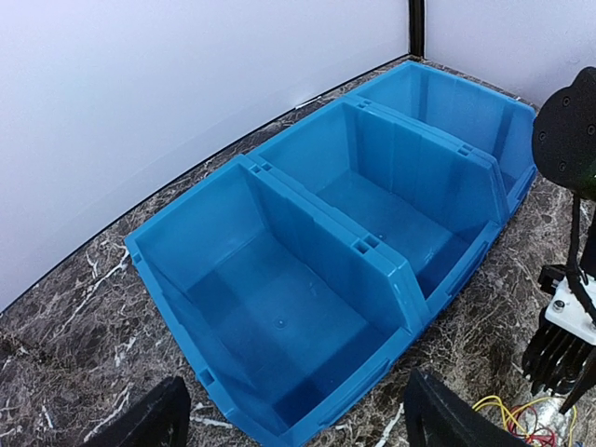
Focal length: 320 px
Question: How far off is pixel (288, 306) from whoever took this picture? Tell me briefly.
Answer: I'd say 32.9 cm.

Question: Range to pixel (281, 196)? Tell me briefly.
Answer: 28.0 cm or so.

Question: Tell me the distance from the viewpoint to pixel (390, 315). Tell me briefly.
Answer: The depth is 24.3 cm.

